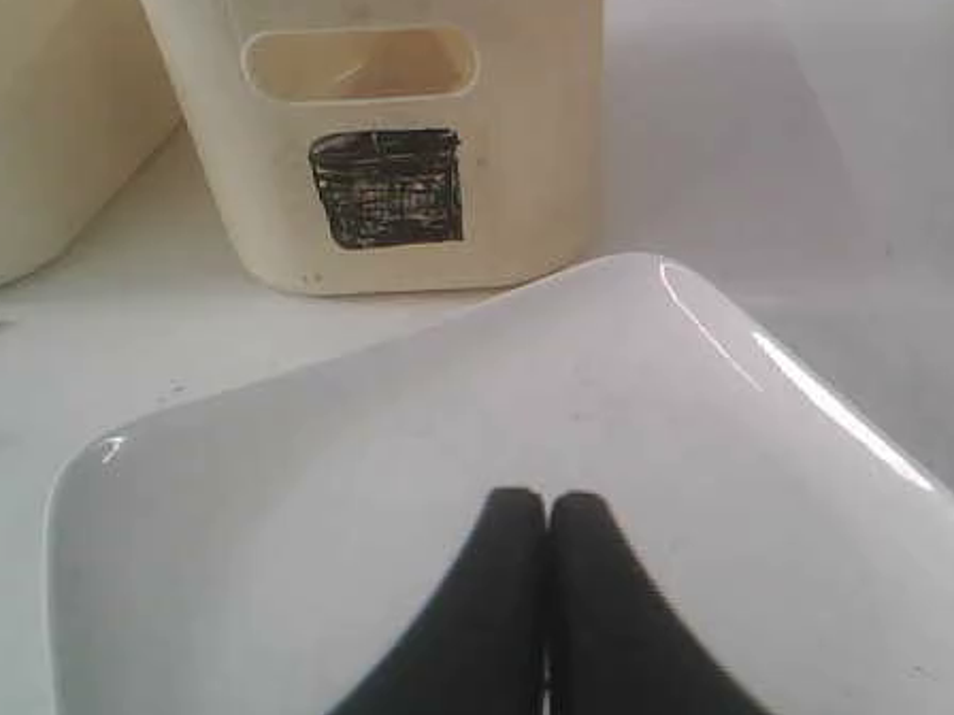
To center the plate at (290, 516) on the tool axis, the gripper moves 77 millimeters left and 114 millimeters down.
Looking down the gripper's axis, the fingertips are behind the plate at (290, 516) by 184 millimeters.
